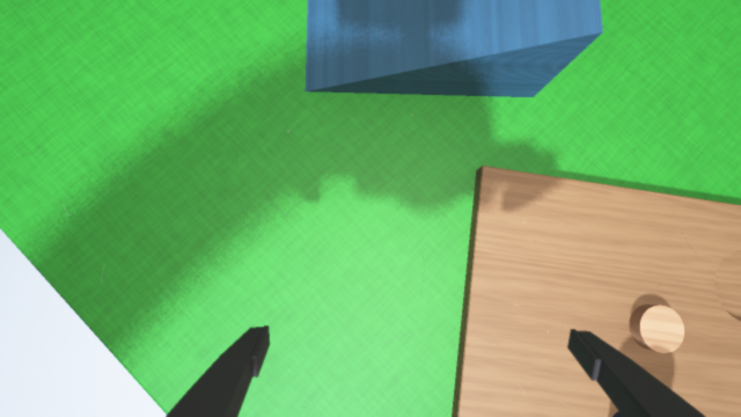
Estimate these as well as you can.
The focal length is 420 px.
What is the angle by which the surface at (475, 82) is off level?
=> about 90°
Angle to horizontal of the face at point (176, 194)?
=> about 0°
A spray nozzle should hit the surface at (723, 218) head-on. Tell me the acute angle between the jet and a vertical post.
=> about 0°
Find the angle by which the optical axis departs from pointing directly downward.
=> about 10°
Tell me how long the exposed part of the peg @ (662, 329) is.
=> about 0.8 cm
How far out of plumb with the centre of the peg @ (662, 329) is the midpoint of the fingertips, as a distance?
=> about 13.0 cm
